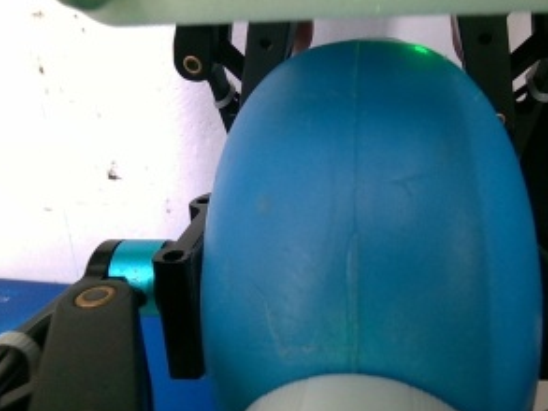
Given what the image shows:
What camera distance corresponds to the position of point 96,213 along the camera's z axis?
0.968ft

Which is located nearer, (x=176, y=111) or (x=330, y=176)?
(x=330, y=176)

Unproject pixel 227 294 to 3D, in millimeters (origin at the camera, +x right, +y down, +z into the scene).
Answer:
(-7, 15, 68)

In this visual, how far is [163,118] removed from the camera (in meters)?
0.265

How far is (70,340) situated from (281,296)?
0.105 feet

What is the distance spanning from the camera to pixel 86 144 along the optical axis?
0.918 feet

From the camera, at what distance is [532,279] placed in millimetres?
61

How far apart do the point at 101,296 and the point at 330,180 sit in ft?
0.148

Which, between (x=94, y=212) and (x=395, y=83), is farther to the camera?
(x=94, y=212)

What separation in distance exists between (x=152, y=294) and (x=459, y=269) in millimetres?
59

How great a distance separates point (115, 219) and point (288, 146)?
0.833 feet

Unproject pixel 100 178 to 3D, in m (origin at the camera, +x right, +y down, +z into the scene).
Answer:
(-0.116, -0.018, 0.286)

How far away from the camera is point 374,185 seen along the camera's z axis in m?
0.061

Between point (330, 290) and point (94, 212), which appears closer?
point (330, 290)

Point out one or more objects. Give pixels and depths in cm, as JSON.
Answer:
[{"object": "bottle", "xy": [369, 238], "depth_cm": 6.0}]

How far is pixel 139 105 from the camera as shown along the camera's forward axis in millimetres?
265

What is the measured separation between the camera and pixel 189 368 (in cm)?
8.6

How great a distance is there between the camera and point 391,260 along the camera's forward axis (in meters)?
0.059
